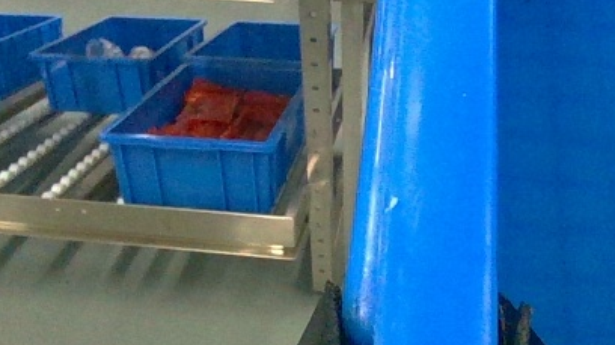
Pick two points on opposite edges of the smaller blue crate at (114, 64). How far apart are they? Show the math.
Actual span ≈ 52.6 cm
Edges: (48, 94), (204, 26)
Span in pixels = √((204 - 48)² + (94 - 26)²) = 170 px
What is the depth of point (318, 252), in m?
1.360
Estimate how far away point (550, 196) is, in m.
0.255
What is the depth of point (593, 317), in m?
0.233
